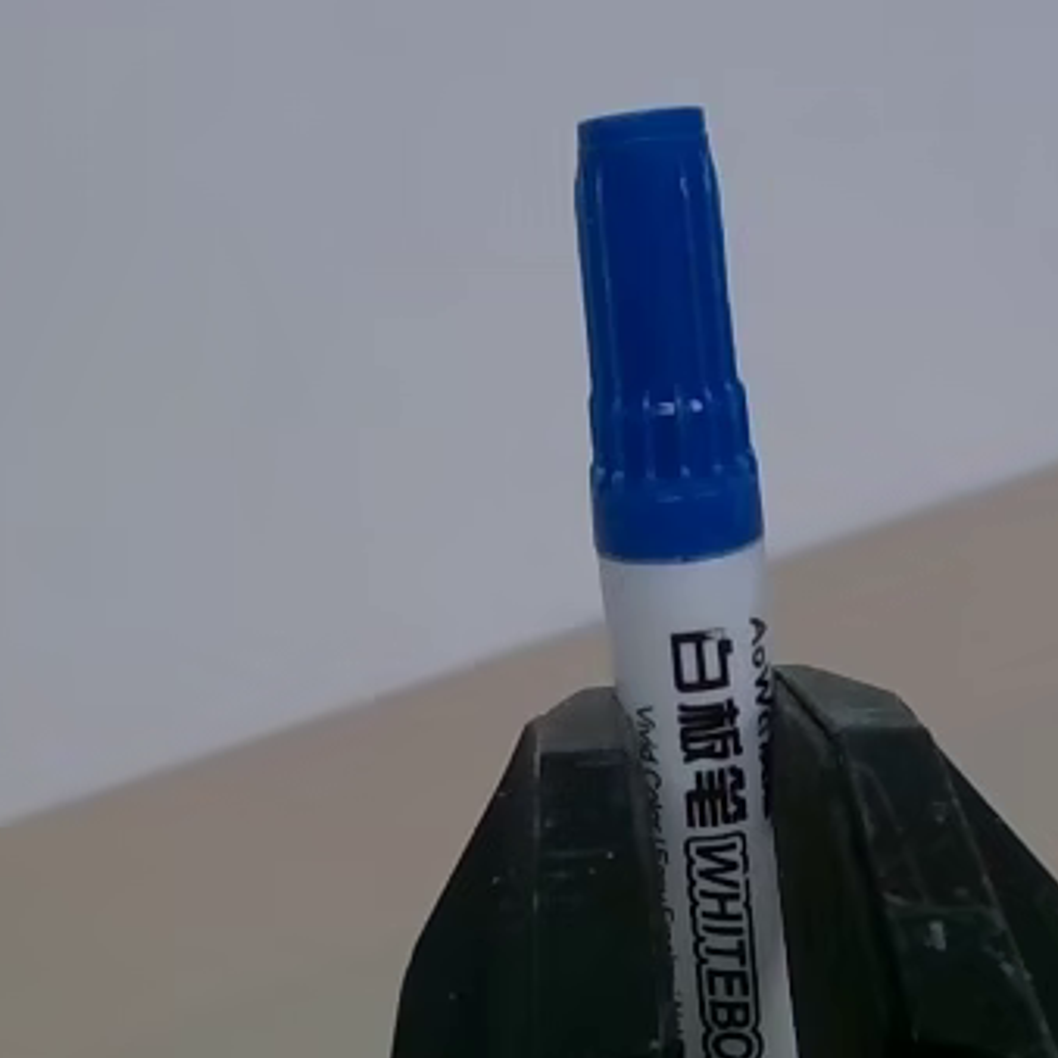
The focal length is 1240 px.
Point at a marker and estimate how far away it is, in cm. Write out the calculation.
Position in the image: (675, 454)
Edges: (625, 713), (771, 700)
Apparent size = sqrt((771 - 625)**2 + (713 - 700)**2) = 147 px
Actual size ~ 1.1 cm
Depth = focal length * actual size / apparent size = 1240 * 1.1 / 147 = 9.3 cm
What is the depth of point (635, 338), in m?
0.088
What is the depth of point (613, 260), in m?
0.087
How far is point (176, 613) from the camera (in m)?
0.558
